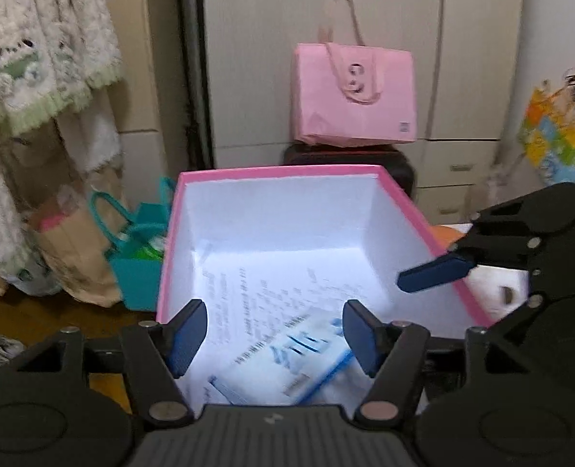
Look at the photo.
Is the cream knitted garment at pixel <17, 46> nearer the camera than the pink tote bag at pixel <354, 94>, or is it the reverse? cream knitted garment
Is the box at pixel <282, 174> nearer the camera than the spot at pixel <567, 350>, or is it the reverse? spot at pixel <567, 350>
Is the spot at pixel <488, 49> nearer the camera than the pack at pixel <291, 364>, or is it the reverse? pack at pixel <291, 364>
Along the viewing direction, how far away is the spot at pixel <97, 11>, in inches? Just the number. 27
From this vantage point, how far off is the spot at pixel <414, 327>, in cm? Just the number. 10
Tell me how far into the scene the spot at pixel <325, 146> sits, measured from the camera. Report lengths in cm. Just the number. 95
